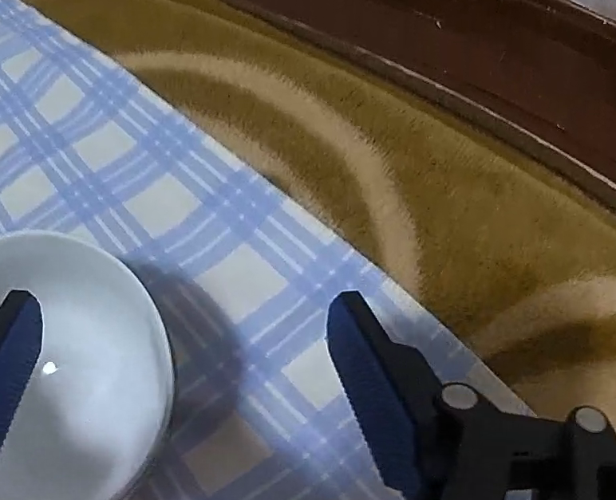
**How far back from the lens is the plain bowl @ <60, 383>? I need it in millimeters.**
177 mm

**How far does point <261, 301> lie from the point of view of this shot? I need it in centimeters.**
19.8 cm

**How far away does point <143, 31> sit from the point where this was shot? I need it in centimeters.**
29.2 cm

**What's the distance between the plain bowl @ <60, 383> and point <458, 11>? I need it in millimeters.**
964 mm

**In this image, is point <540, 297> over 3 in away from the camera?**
yes

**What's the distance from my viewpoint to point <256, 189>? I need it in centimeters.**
22.4 cm

